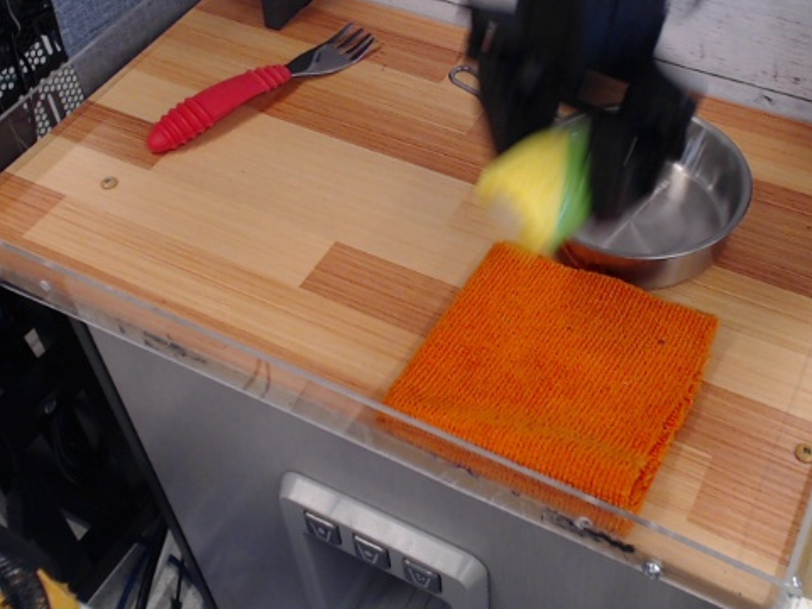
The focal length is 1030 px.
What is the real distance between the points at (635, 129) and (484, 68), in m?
0.066
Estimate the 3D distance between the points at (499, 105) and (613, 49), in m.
0.051
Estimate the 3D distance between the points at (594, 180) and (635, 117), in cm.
3.0
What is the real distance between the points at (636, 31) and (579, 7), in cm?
3.6
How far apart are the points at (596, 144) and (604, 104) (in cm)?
1.7
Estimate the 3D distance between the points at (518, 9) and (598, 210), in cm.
7.9
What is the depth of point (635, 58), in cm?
34.6
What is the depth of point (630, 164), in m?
0.350
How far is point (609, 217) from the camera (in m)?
0.368
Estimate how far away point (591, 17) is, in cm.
33.3
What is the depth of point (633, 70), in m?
0.340
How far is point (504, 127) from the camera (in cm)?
38.8
